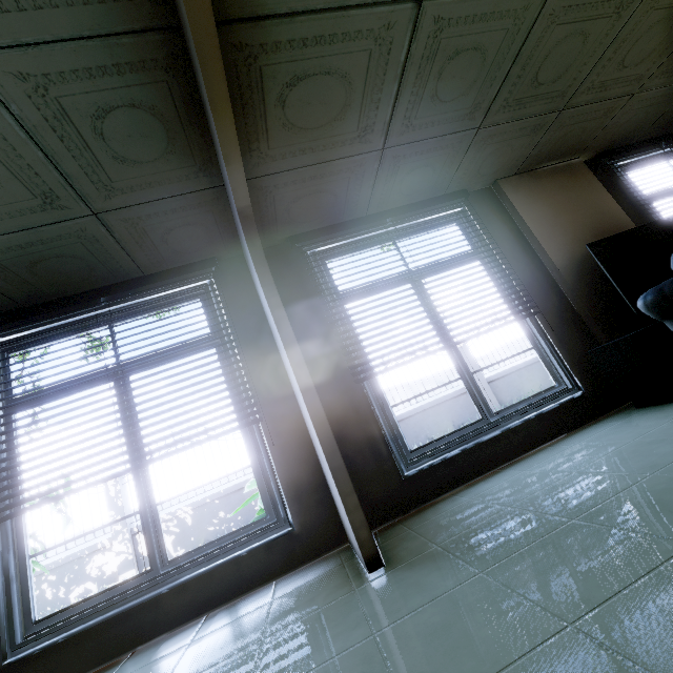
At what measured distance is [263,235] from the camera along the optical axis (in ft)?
10.9

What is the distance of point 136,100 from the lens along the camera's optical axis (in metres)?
1.87

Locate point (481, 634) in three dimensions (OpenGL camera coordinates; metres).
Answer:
(0.45, -0.94, -1.06)

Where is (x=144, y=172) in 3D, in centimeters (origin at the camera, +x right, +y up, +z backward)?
(-129, 110, -227)

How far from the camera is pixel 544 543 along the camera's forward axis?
4.69ft

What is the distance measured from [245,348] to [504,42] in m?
3.10

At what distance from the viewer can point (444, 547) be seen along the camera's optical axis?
1815mm

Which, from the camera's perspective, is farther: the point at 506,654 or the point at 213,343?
the point at 213,343

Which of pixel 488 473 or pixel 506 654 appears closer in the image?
pixel 506 654

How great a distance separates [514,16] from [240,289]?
2936 mm

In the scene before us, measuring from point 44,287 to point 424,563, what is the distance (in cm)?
348

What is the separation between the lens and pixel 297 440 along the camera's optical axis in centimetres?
286

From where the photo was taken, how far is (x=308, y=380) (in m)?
2.24

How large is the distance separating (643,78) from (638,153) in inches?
61.0

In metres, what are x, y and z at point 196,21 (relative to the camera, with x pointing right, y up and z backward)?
(-0.54, 1.22, -1.30)

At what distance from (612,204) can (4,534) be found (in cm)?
668

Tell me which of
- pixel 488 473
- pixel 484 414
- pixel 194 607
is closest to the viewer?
pixel 194 607

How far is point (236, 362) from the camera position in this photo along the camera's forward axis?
9.79 feet

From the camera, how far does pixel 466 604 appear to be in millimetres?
1243

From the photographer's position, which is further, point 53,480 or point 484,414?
point 484,414

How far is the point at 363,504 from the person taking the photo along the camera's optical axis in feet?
8.96

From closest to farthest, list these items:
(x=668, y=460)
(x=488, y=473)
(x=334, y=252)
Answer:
1. (x=668, y=460)
2. (x=488, y=473)
3. (x=334, y=252)

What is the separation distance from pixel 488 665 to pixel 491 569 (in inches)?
20.7
